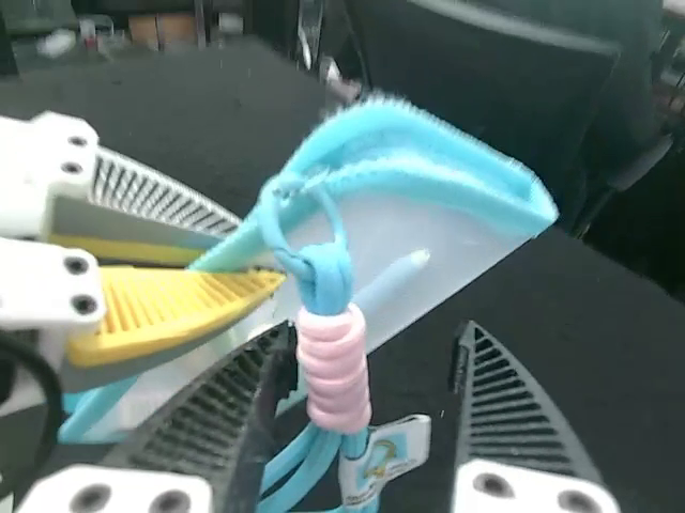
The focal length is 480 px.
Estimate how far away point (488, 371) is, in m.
0.109
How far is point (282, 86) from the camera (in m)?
0.593
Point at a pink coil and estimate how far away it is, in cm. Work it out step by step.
Location: (333, 369)
Edge pixels: (329, 317), (337, 431)
Size in the image = sqrt((337 - 329)^2 + (431 - 317)^2) = 114 px
Physical size: about 3.0 cm
Distance from the camera = focal length * physical size / size in the image = 480 * 3.0 / 114 = 12.6 cm
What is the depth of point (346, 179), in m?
0.139
